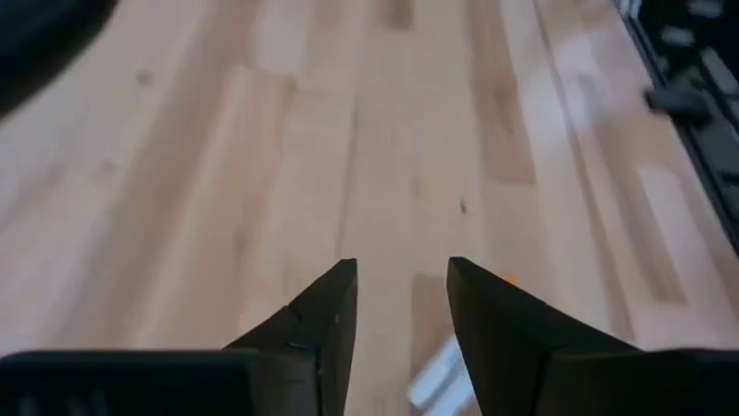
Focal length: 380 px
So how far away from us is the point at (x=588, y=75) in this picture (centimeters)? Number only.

34.0

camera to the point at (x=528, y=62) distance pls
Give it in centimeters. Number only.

33.5

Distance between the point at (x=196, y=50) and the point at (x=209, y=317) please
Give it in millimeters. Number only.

202

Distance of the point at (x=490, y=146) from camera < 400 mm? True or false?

True

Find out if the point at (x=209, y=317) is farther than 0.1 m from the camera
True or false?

True

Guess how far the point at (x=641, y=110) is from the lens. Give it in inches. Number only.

12.8

